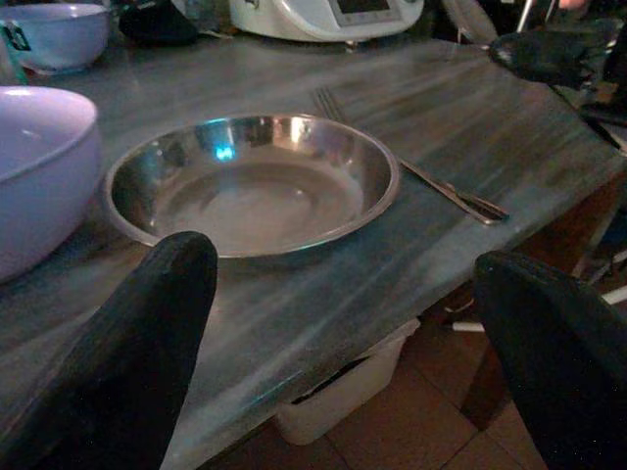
- What distance is the steel bowl seen at [249, 180] from the camera at?
[A] 165 mm [B] 259 mm
- B
- From this vantage point, how far off is the spot at [126, 89]?
[A] 644 mm [B] 429 mm
- B
- Report the depth value at the spot at [255, 222].
[A] 155 mm [B] 230 mm
- B
- From where this photo was taken, how far away is the spot at [360, 453]?
[A] 1361 mm [B] 291 mm [C] 813 mm [D] 486 mm
- C
- What's the z-distance of the spot at [507, 298] from the camera?
[A] 170 mm [B] 87 mm
- B
- How far does the spot at [333, 20] lie from the point of view of this shot?
[A] 542 mm [B] 797 mm
- A
